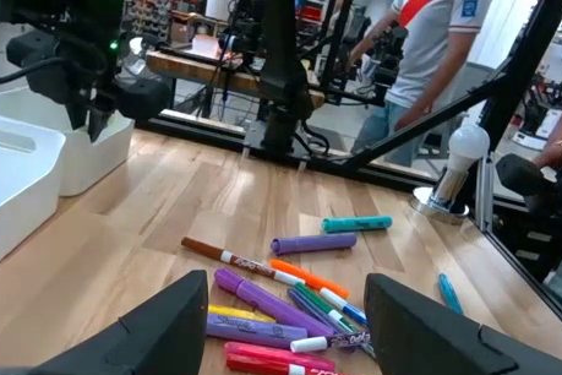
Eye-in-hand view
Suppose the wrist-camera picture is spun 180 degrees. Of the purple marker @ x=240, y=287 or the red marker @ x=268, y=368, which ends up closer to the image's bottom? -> the purple marker
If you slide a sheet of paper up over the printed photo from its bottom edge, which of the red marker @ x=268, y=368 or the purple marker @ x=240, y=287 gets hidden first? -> the red marker
